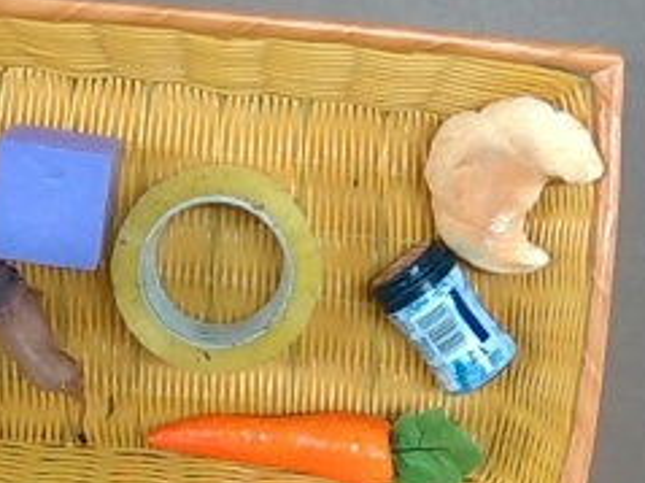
The width across the tape works out to 0.110 metres.
The can has a width of 0.042 metres.
The distance from the camera to the carrot at (344, 446) comes out to 0.579 metres.
The actual length of the can is close to 0.082 metres.
Measured from the camera, the can is 0.560 metres away.
The tape at (195, 344) lies at a distance from the can at (422, 290) of about 0.125 metres.
